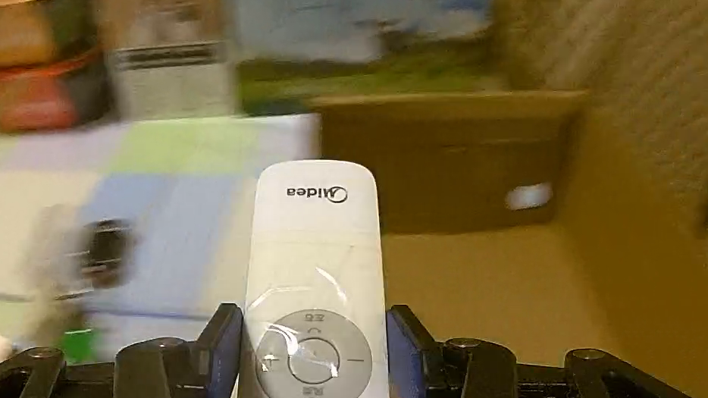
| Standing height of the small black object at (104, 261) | 20mm |
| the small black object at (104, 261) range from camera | 427mm |
